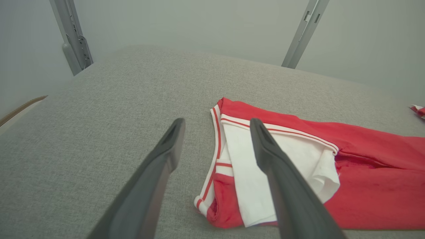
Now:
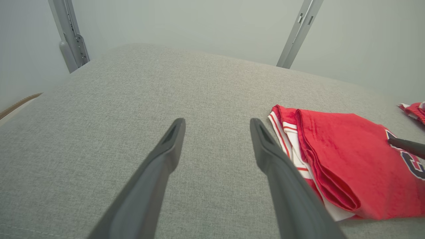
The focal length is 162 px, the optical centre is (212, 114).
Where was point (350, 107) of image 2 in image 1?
[361, 110]
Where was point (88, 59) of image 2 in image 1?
[91, 61]
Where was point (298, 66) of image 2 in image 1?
[304, 65]
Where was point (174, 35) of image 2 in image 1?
[177, 35]
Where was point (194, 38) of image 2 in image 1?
[197, 38]
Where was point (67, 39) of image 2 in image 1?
[70, 41]
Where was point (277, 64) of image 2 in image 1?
[282, 64]
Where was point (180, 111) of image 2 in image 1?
[184, 117]
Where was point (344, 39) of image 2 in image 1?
[352, 37]
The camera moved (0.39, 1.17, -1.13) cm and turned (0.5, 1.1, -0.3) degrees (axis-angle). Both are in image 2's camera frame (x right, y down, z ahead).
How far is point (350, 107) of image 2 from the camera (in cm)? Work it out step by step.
Match in image 1: (361, 110)
Lens distortion: too large to triangulate
Depth by eye ~ 35.5 cm
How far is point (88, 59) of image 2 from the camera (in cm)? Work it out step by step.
Match in image 1: (91, 61)
Lens distortion: small
Corrected for the turn = (91, 61) rotated by (-0.5, -1.1, 0.3) degrees = (87, 61)
Parallax in y = 61 - 59 = 2 px, too small to triangulate
Depth by eye ~ 81.3 cm
